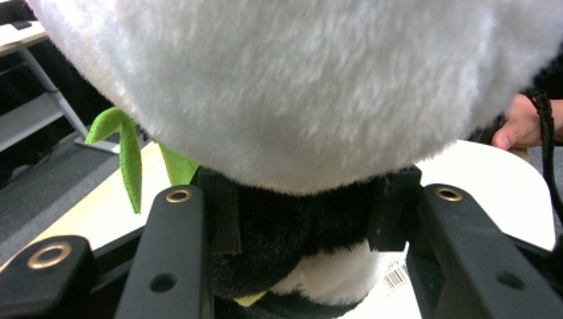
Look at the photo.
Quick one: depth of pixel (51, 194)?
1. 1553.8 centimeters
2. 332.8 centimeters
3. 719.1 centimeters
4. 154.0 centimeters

4.

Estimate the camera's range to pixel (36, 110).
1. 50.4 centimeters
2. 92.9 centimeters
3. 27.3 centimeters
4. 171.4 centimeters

4.

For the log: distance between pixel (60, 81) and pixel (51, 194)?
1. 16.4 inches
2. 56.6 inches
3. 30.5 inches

3.

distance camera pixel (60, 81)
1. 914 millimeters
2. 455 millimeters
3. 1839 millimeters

3.

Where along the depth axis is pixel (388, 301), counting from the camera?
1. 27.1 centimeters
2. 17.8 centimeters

1.

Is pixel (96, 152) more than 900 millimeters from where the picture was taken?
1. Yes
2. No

1.

